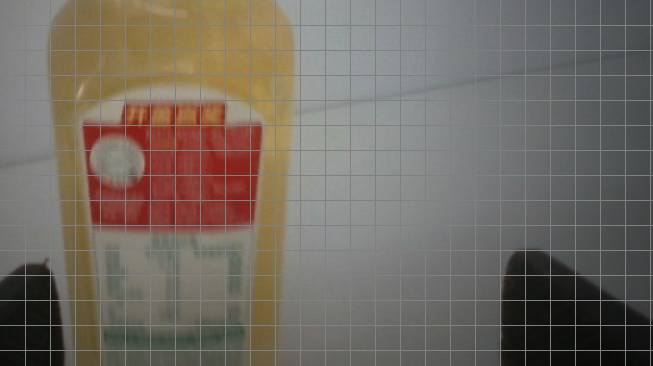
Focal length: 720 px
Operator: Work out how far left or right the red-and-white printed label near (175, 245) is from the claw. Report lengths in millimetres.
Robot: 24 millimetres left.
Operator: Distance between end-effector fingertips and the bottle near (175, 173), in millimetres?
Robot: 60 millimetres.
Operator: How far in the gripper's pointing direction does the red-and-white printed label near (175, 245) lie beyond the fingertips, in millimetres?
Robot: 58 millimetres.
